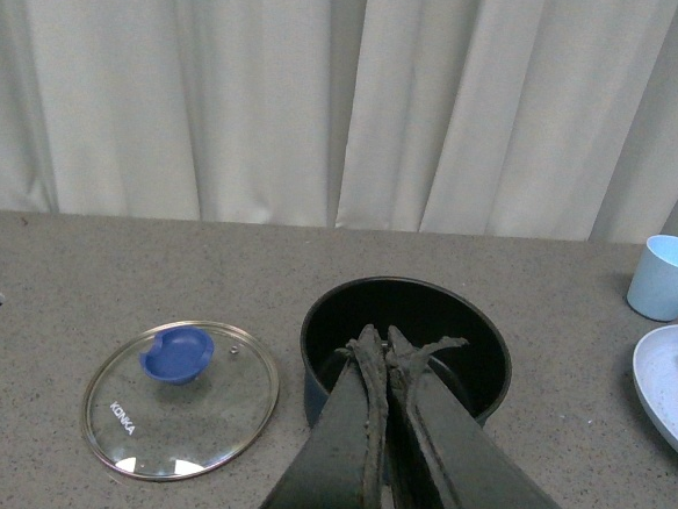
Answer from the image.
1. How far is the surface at (x=640, y=130) from where the picture was taken? Reply in plain English.
Relative to the camera, the surface at (x=640, y=130) sits at a depth of 636mm.
2. Which sits closer to the camera, the surface at (x=12, y=392) or the surface at (x=347, y=170), in this frame? Reply in plain English.
Between the surface at (x=12, y=392) and the surface at (x=347, y=170), the one more in the foreground is the surface at (x=12, y=392).
3. Camera-to-surface at (x=135, y=310) range? Reply in plain English.
The surface at (x=135, y=310) is at a depth of 503mm.
4. Who is nearer to the camera, the surface at (x=462, y=402) or the surface at (x=316, y=416)? Reply in plain English.
In the comparison between the surface at (x=462, y=402) and the surface at (x=316, y=416), the closer to the camera is the surface at (x=316, y=416).
5. Estimate depth: the surface at (x=179, y=410). Reply in plain English.
In camera coordinates, the surface at (x=179, y=410) has a depth of 399mm.
6. how far between the surface at (x=347, y=170) and the surface at (x=135, y=310)
Reply in plain English.
The Euclidean distance from the surface at (x=347, y=170) to the surface at (x=135, y=310) measures 313mm.
